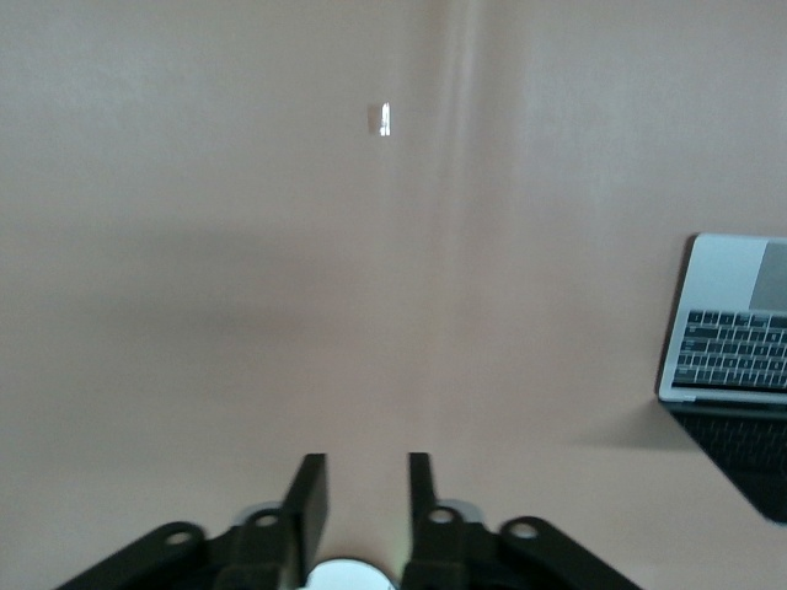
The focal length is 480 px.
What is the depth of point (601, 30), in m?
0.489
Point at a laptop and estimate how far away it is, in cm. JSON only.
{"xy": [722, 375], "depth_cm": 58.8}
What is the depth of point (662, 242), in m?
0.549
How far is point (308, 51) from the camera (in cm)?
50.2
